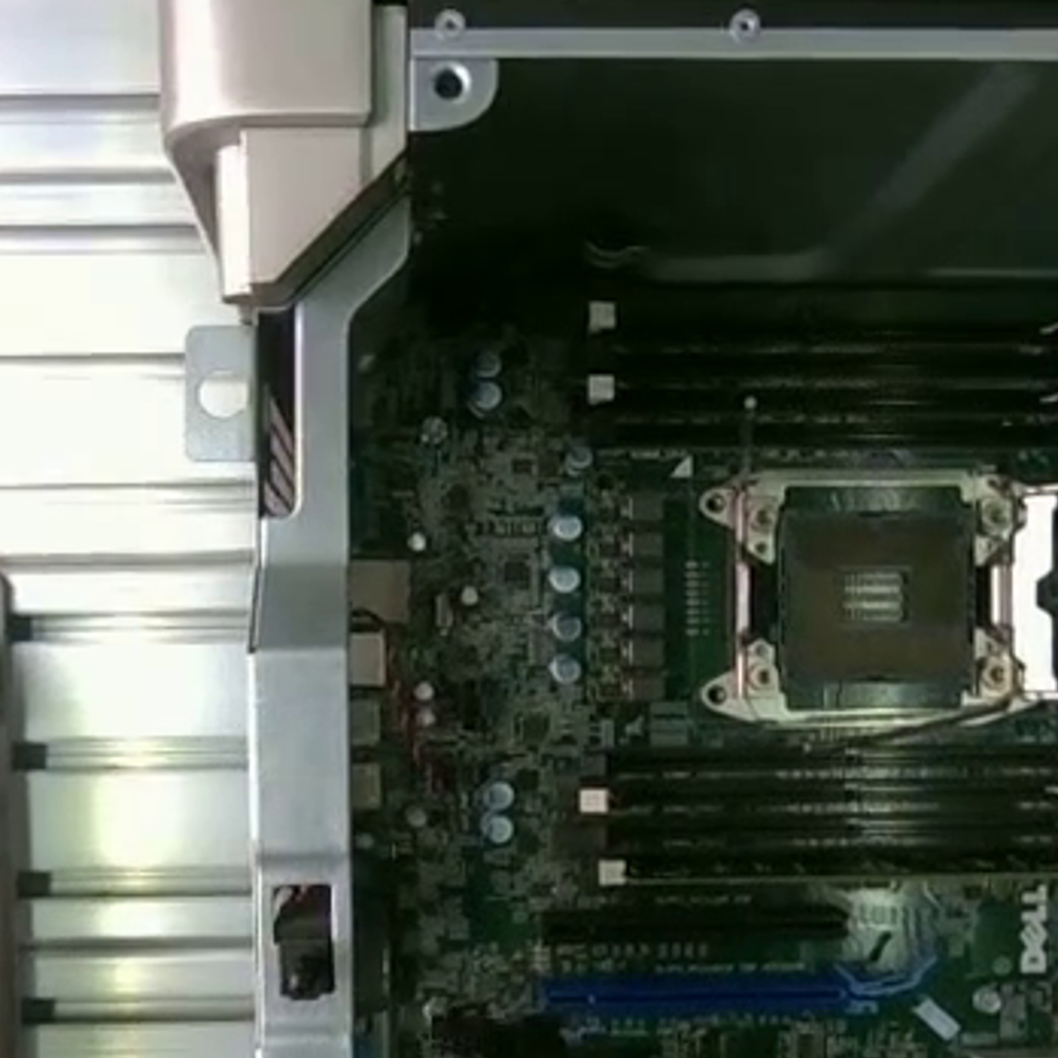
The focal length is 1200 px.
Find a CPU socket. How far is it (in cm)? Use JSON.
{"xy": [867, 588], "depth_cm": 35.1}
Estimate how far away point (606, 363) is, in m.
0.34
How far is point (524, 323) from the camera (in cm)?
34.6
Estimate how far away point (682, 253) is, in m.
0.33
